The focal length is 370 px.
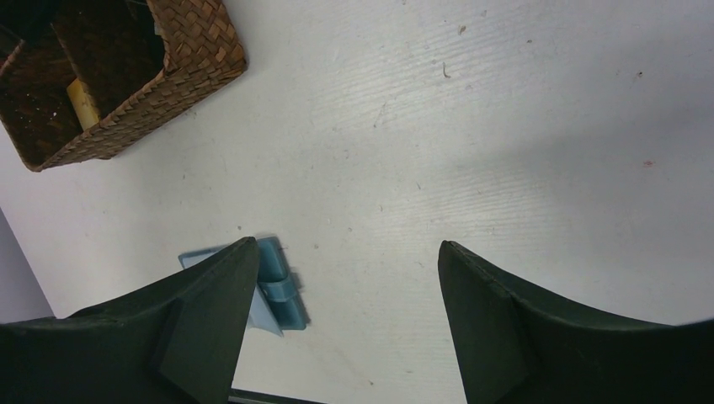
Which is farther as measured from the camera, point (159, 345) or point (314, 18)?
point (314, 18)

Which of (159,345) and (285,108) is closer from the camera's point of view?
(159,345)

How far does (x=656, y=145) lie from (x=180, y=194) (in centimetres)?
42.7

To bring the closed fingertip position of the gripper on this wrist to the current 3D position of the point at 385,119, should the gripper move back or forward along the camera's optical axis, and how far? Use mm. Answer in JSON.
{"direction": "forward", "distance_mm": 135}

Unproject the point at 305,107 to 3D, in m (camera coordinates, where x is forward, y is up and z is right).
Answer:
(0.310, 0.080, -0.041)

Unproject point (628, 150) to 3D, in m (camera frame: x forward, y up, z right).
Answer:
(0.224, 0.032, 0.170)

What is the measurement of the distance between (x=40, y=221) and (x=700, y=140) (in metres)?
0.792

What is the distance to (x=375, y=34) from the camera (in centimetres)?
26.7

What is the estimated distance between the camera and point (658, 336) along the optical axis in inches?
1.73

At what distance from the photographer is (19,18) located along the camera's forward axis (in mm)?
260

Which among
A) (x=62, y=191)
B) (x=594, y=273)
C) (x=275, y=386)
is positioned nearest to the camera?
(x=594, y=273)

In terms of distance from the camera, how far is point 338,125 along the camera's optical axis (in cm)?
30.2

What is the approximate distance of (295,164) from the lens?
0.333m

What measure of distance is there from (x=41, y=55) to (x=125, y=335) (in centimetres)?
41.2

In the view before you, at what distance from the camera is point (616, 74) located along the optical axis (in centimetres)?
21.5

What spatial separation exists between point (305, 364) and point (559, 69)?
0.374 metres

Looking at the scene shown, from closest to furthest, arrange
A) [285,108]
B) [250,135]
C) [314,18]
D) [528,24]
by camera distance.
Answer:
[528,24], [314,18], [285,108], [250,135]

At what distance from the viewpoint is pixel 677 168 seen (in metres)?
0.216

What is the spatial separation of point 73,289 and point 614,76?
2.514ft

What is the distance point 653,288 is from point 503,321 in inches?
8.97

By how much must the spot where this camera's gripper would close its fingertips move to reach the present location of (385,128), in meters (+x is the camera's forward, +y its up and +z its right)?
(0.137, 0.075, 0.027)

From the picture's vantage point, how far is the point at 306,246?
35.7cm

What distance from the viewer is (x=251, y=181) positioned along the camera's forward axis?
36.2 cm

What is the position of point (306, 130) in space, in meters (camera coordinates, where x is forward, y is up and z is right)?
(0.317, 0.062, -0.042)

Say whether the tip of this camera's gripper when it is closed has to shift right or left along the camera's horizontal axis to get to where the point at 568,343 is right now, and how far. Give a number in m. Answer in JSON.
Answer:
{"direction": "right", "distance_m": 0.039}

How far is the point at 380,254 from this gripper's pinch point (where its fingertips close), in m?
0.179

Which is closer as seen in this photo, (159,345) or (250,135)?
(159,345)
